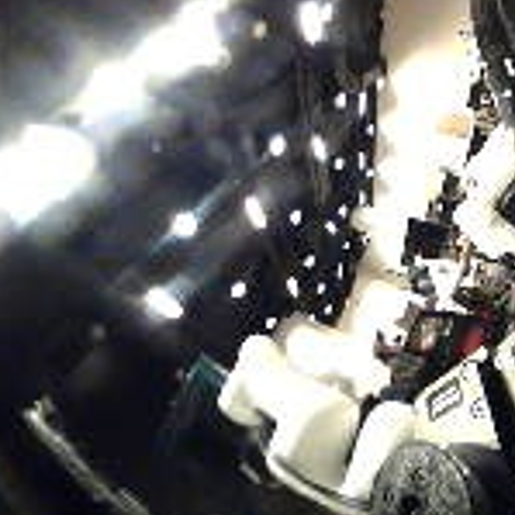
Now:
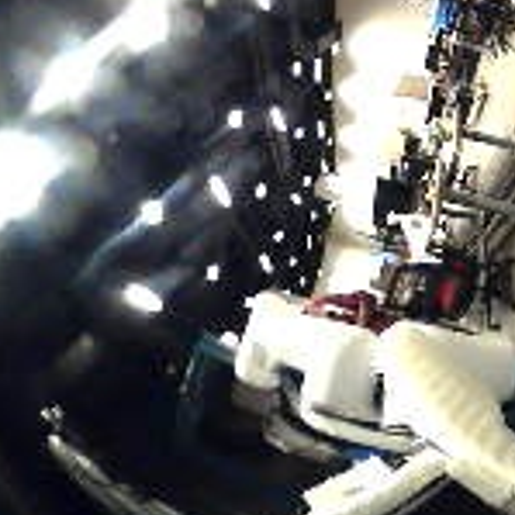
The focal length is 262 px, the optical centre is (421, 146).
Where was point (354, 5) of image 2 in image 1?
[399, 43]
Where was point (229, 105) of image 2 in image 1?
[271, 130]
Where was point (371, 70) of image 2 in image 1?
[413, 106]
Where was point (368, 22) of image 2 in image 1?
[411, 60]
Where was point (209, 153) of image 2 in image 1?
[248, 175]
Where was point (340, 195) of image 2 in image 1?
[375, 227]
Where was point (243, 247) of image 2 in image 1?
[272, 269]
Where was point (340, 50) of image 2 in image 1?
[385, 85]
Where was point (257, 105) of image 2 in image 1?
[299, 132]
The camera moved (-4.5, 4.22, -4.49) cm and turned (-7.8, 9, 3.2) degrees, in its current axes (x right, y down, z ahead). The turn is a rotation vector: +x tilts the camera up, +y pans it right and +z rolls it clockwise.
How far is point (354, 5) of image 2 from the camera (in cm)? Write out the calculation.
Same point in image 1: (399, 43)
Lens distortion: too large to triangulate
Depth ≈ 491.4 cm
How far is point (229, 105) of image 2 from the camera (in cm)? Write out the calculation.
Same point in image 1: (271, 130)
Lens distortion: too large to triangulate
Depth ≈ 330.0 cm
